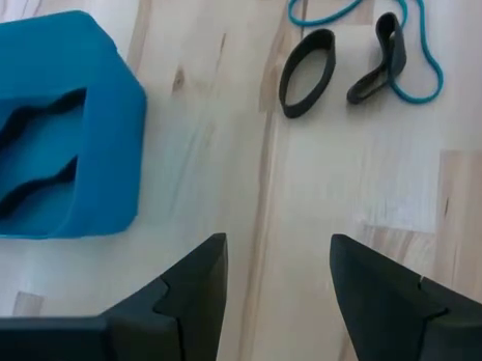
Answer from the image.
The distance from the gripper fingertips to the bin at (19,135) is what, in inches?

9.7 in

